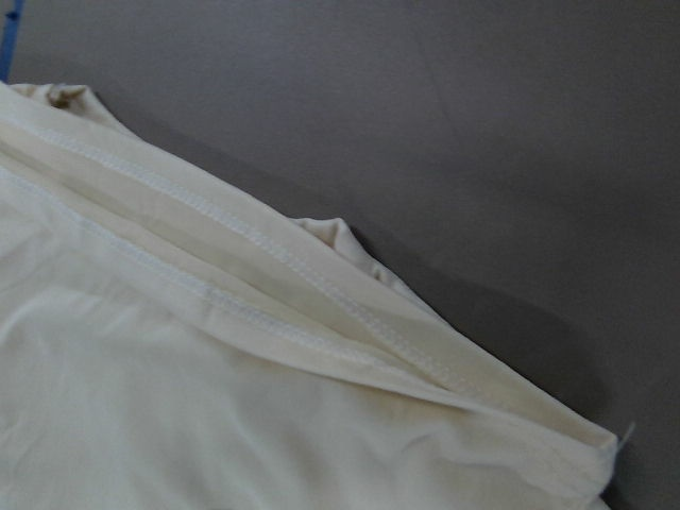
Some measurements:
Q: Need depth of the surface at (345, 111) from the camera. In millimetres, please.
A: The surface at (345, 111) sits about 204 mm away.
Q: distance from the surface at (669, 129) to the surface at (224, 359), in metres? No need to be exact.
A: Somewhere around 0.19 m.
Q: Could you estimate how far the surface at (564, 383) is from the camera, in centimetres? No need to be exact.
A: Its depth is about 18 cm.
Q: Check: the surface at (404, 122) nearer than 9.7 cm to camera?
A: Nope.
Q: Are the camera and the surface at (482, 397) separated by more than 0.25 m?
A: Nope.
